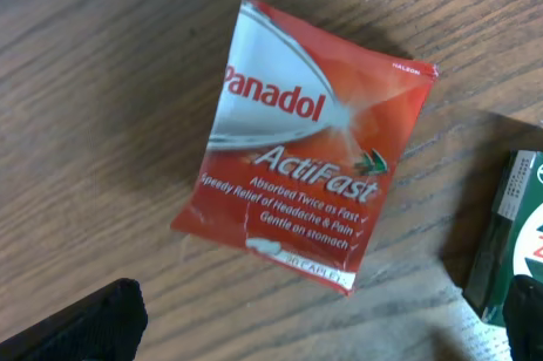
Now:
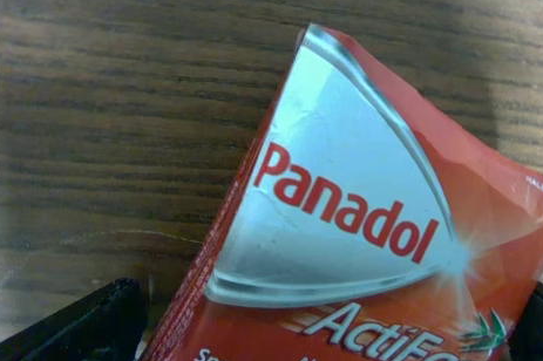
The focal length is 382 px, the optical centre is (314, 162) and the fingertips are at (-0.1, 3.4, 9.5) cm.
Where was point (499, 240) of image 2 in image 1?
[369, 104]
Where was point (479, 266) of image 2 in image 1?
[358, 121]
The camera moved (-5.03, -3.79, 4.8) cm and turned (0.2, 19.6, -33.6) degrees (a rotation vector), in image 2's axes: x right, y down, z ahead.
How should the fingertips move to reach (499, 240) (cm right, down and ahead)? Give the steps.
Match in image 1: (369, 104)
Lens distortion: small
Without the rotation = (369, 104) rotated by (-0.2, -19.6, 33.6) degrees = (267, 108)
Shift in x = 267 - 499 = -232 px
Pixels from centre = 267 - 314 = -47 px
Depth = (focal length · move right - pixels from centre · move ahead) / shift = (382 · (-5.03) - (-47) · 4.8) / (-232) = (-1921.46 - (-225.6)) / (-232) = -1695.86 / (-232) = 7.3 cm
Right of the camera = (x - centre x) · depth / focal length = (499 - 314) · 7.3 / 382 = 3.5 cm
Down from the camera = (y - centre y) · depth / focal length = (240 - 162) · 7.3 / 382 = 1.5 cm
Offset = (right, down, depth) - fingertips = (3.5, 1.5, 7.3) - (-0.1, 3.4, 9.5) = (3.6, -1.9, -2.2) cm
Between the fingers? no
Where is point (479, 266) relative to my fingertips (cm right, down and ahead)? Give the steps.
Match in image 1: (358, 121)
Lens distortion: small
Without the rotation = (358, 121) rotated by (-0.2, -19.6, 33.6) degrees = (249, 116)
Shift in x = 249 - 479 = -230 px
Pixels from centre = 249 - 314 = -65 px
Depth = (focal length · move right - pixels from centre · move ahead) / shift = (382 · (-5.03) - (-65) · 4.8) / (-230) = (-1921.46 - (-312)) / (-230) = -1609.46 / (-230) = 7.0 cm
Right of the camera = (x - centre x) · depth / focal length = (479 - 314) · 7.0 / 382 = 3.0 cm
Down from the camera = (y - centre y) · depth / focal length = (266 - 162) · 7.0 / 382 = 1.9 cm
Offset = (right, down, depth) - fingertips = (3.0, 1.9, 7.0) - (-0.1, 3.4, 9.5) = (3.1, -1.5, -2.5) cm
Between the fingers? no
